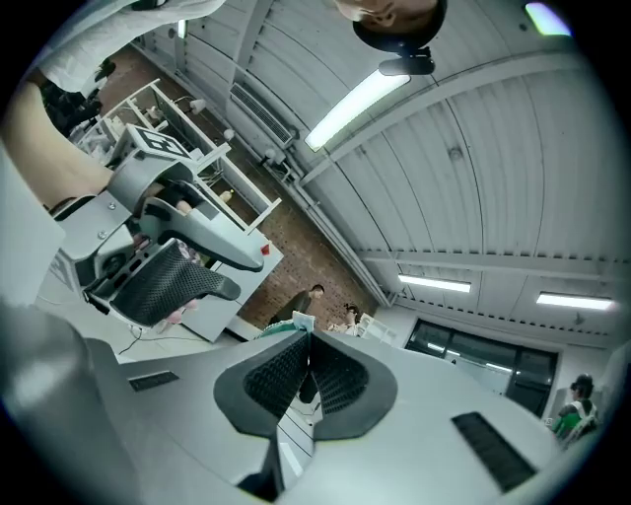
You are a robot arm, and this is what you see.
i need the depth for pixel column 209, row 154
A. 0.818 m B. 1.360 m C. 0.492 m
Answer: B. 1.360 m
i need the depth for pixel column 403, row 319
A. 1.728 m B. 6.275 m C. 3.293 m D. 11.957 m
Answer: C. 3.293 m
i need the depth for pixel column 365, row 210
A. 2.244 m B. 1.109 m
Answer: A. 2.244 m
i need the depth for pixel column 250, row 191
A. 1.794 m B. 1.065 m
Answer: A. 1.794 m
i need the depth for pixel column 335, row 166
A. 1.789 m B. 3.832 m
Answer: A. 1.789 m
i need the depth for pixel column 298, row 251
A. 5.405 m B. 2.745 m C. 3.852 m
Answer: B. 2.745 m
